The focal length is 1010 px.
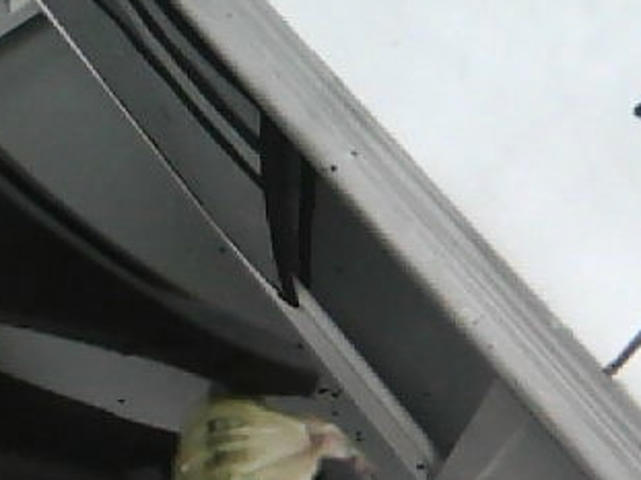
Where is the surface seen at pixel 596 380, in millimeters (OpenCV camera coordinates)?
(62, 32, 232)

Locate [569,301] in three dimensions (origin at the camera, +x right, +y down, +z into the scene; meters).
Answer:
(0.056, 0.014, 0.235)

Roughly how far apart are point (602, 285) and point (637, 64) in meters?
0.05

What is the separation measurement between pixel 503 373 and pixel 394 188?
53 millimetres

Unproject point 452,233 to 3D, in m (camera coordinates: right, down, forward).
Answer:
(0.032, -0.001, 0.248)

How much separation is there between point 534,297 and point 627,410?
0.03 metres

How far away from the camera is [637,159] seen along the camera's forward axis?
0.22 meters

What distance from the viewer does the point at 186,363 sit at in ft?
0.47

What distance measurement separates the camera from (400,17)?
25.1 centimetres

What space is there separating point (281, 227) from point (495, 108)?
320 millimetres

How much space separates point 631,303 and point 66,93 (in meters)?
1.17

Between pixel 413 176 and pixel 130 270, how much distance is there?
0.406ft

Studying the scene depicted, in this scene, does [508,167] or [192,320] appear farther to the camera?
[508,167]

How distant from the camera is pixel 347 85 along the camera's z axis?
0.26 metres

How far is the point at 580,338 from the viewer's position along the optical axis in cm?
23.4

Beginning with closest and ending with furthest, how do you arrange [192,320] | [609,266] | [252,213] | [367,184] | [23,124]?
[192,320] < [609,266] < [367,184] < [252,213] < [23,124]

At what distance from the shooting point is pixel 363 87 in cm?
25.9

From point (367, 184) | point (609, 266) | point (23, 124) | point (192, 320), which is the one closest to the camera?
point (192, 320)

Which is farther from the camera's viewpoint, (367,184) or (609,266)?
(367,184)

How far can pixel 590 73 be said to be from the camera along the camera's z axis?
0.745ft

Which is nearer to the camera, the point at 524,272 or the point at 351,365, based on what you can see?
the point at 524,272

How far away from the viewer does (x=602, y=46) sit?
8.87 inches

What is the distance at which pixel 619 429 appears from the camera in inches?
9.01
